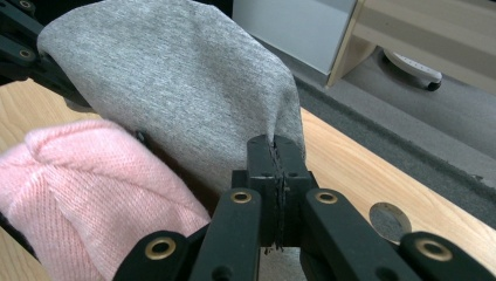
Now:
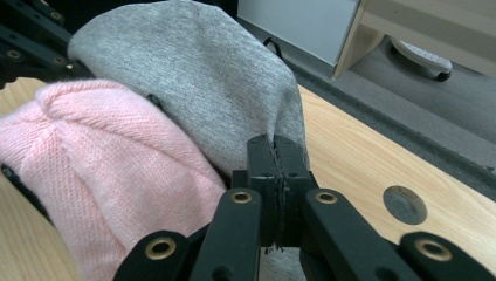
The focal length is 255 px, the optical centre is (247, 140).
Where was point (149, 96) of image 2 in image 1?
[136, 129]
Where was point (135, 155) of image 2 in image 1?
[120, 194]
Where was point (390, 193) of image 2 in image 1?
[376, 209]
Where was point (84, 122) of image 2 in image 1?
[71, 166]
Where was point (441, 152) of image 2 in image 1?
[432, 161]
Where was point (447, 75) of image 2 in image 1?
[437, 85]
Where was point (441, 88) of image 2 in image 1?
[432, 97]
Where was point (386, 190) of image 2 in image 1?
[372, 206]
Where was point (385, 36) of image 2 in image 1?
[377, 47]
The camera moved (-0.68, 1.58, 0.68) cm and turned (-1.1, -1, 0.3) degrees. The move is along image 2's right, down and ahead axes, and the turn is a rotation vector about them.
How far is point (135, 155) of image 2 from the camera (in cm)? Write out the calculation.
Match in image 1: (120, 194)
Lens distortion: small
Without the rotation = (120, 194) rotated by (1.1, 1, -0.3) degrees = (126, 189)
Parallax in y = 189 - 155 = 34 px
Pixels from centre = 189 - 140 = 49 px
Depth = (focal length · move down - pixels from centre · move ahead) / parallax = (255 · 1.58 - 49 · 0.68) / 34 = (402.9 - 33.32) / 34 = 369.58 / 34 = 10.9 cm
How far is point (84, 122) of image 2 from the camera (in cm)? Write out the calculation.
Match in image 1: (71, 166)
Lens distortion: small
Without the rotation = (71, 166) rotated by (1.1, 1, -0.3) degrees = (78, 162)
Parallax in y = 162 - 122 = 40 px
Pixels from centre = 162 - 140 = 22 px
Depth = (focal length · move down - pixels from centre · move ahead) / parallax = (255 · 1.58 - 22 · 0.68) / 40 = (402.9 - 14.96) / 40 = 387.94 / 40 = 9.7 cm
